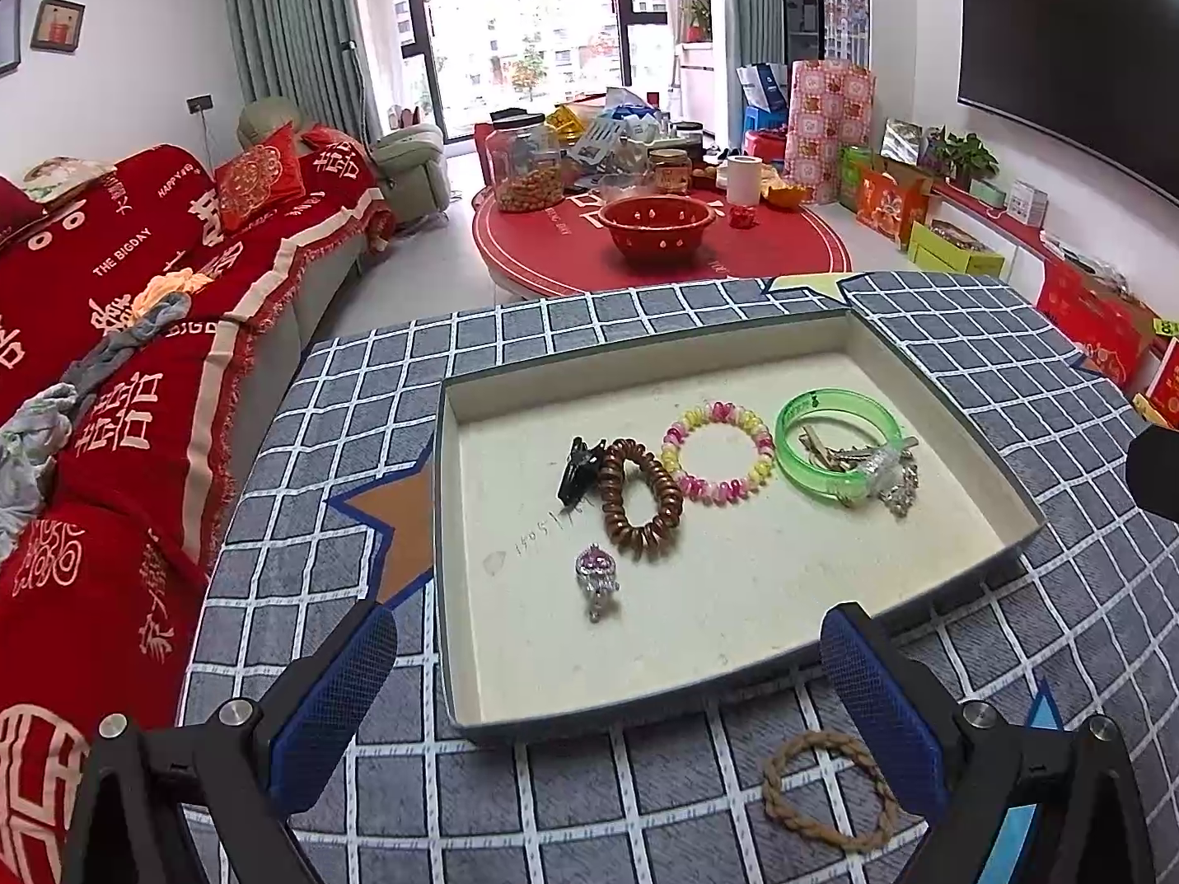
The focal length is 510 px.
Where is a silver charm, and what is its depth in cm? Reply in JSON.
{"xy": [593, 565], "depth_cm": 22.6}
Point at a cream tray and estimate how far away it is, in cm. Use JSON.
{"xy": [740, 595], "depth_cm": 21.8}
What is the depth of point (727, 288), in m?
0.428
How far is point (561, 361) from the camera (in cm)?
30.9
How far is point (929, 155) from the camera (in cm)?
176.8
